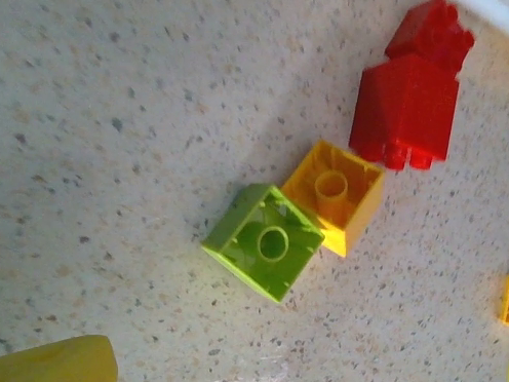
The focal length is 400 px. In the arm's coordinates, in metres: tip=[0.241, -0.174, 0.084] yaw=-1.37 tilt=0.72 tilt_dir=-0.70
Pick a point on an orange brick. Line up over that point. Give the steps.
Orange brick: at (334, 196)
Going straight down, the gripper lands at: (202, 291)
Offset right in the picture: about 0.048 m
Offset up in the picture: about 0.037 m
Picture right, in the arm's axes = (cos(yaw), sin(yaw)) = (cos(-1.37), sin(-1.37)) = (0.199, -0.980)
Picture up, in the arm's axes = (-sin(yaw), cos(yaw)) = (0.980, 0.199)
Move = offset right * picture right + offset up * picture up = 0.048 * (0.199, -0.980) + 0.037 * (0.980, 0.199) = (0.046, -0.040) m
New position = tip + move = (0.241, -0.174) + (0.046, -0.040) = (0.287, -0.214) m
Distance to move = sqrt(0.046^2 + (-0.040)^2) = 0.061 m
Already lined up (within 0.02 m)? 0.061 >= 0.02, so no
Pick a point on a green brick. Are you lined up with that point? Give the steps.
Green brick: at (264, 242)
Going straight down, the gripper lands at: (202, 291)
Offset right in the picture: about 0.017 m
Offset up in the picture: about 0.020 m
Picture right, in the arm's axes = (cos(yaw), sin(yaw)) = (cos(-1.37), sin(-1.37)) = (0.199, -0.980)
Picture up, in the arm's axes = (-sin(yaw), cos(yaw)) = (0.980, 0.199)
Move = offset right * picture right + offset up * picture up = 0.017 * (0.199, -0.980) + 0.020 * (0.980, 0.199) = (0.023, -0.013) m
New position = tip + move = (0.241, -0.174) + (0.023, -0.013) = (0.264, -0.187) m
Distance to move = sqrt(0.023^2 + (-0.013)^2) = 0.026 m
Lined up (within 0.02 m)? 0.026 >= 0.02, so no
